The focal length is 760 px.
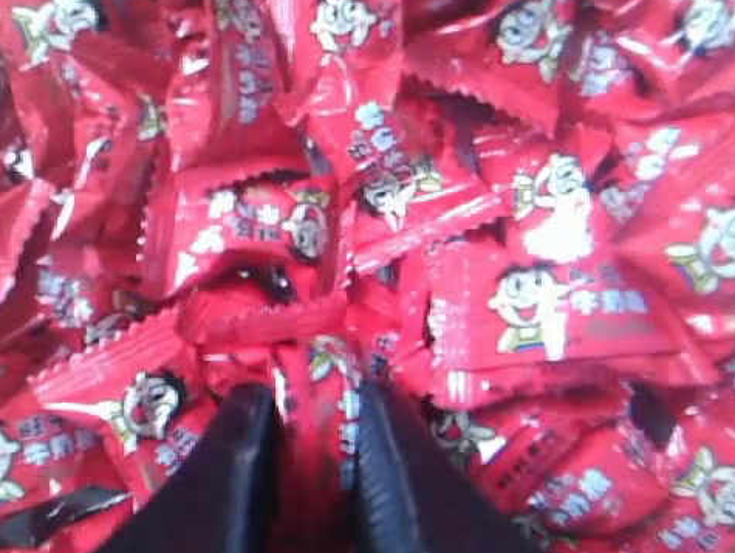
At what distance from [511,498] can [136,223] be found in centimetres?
8.3

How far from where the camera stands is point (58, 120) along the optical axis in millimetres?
137

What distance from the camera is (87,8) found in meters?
0.134

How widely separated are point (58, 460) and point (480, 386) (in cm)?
7.7

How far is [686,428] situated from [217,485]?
9.4 cm

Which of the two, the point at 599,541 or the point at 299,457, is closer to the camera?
the point at 299,457

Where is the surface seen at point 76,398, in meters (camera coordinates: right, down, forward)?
(-0.052, 0.022, 0.135)

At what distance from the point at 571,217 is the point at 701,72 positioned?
3.3cm

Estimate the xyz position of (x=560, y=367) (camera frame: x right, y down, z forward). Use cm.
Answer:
(3.1, 1.5, 12.8)

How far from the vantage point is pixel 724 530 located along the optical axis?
0.145 meters

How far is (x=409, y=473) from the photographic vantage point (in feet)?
0.296

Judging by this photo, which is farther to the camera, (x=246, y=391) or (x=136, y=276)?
(x=136, y=276)

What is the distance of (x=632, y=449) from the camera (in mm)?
143

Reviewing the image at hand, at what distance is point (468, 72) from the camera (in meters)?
0.136

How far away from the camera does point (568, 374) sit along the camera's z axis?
129 mm

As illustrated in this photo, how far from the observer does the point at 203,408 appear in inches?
5.55

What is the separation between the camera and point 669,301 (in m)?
0.130

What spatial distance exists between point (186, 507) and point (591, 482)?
86 mm

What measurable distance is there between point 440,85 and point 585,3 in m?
0.030

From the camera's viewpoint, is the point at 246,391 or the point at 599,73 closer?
the point at 246,391

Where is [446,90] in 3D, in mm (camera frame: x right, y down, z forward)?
(14, -34, 137)
